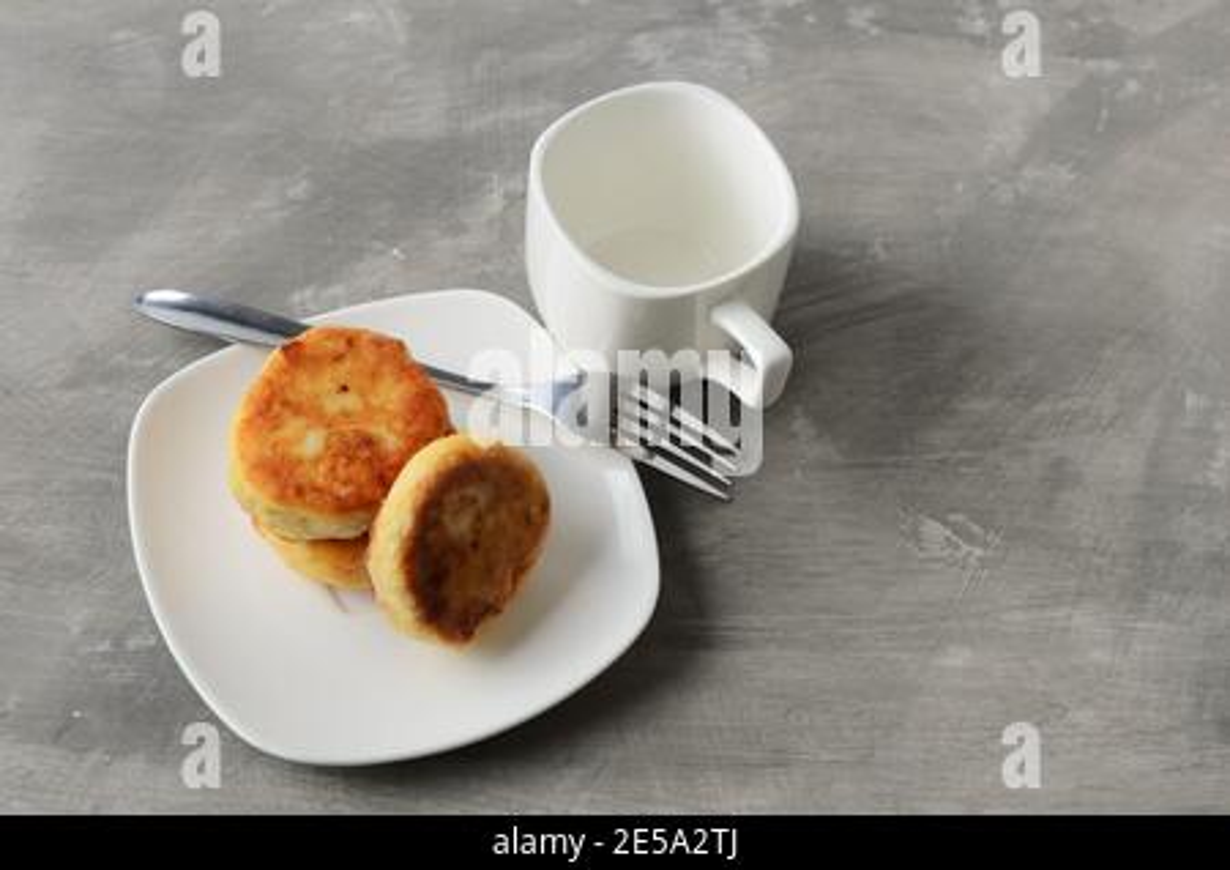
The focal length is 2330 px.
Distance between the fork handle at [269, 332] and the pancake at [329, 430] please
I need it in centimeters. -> 7.1 cm.
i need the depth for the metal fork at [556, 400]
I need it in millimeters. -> 722 mm.
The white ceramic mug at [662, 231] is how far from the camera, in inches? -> 29.8 in.
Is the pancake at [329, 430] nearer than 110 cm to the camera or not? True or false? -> True.
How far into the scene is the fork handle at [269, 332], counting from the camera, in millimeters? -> 726 mm.
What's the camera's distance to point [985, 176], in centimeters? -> 81.6 cm.
